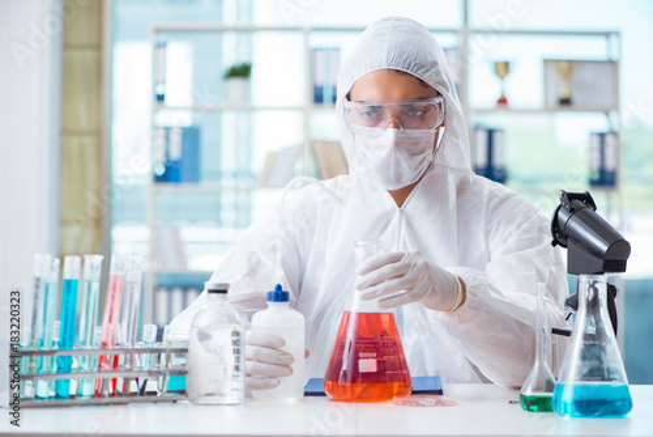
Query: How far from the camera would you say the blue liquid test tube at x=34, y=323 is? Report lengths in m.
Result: About 1.47 metres.
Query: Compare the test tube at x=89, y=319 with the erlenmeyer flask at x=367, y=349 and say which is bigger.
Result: The erlenmeyer flask.
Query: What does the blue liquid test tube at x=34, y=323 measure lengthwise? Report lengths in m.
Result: About 0.19 metres.
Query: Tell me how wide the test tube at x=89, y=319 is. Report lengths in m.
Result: About 0.02 metres.
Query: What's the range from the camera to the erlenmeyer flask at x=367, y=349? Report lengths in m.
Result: About 1.52 metres.
